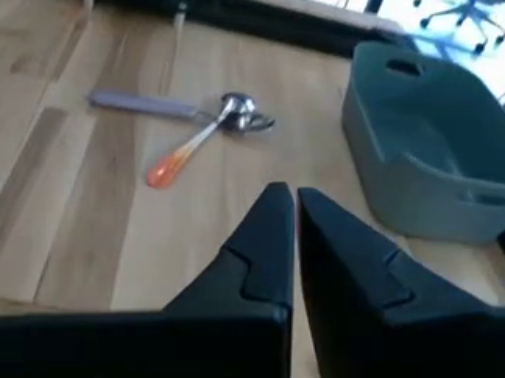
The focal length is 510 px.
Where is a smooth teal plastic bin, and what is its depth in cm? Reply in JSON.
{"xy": [432, 178], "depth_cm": 37.1}
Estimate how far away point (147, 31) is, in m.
0.579
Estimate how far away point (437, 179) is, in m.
0.371
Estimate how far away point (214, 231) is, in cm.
36.9
